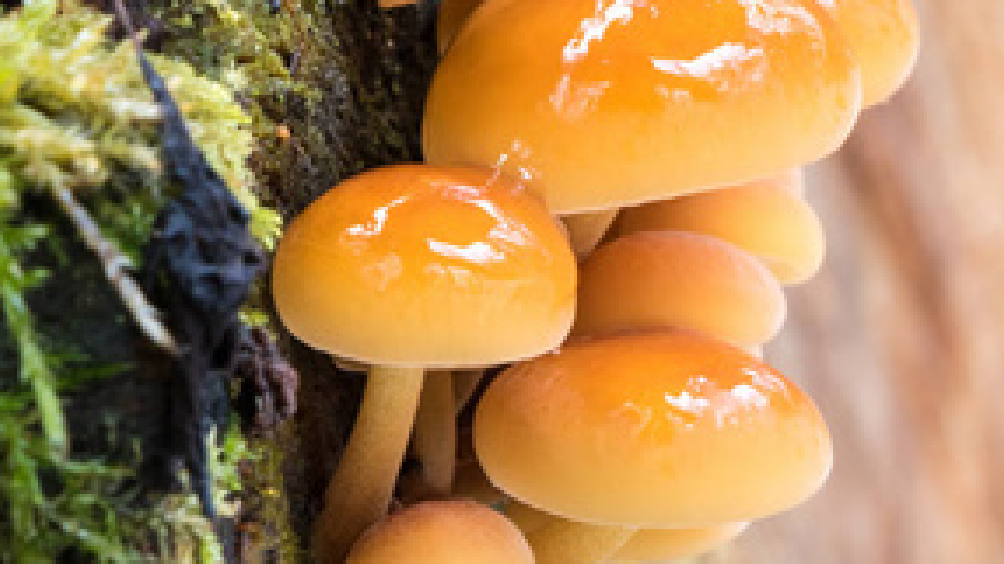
<question>Can you tell whether the small mushroom seen at [418, 306] is broader than 1.1 centimetres?</question>
<answer>Yes</answer>
<question>Give me the longest visible dimension of the small mushroom seen at [418, 306]. (Unit: cm)</question>
<answer>3.9</answer>
<question>How far does the camera sit from the orange mushroom cap seen at [641, 78] in cm?</question>
<answer>21.6</answer>
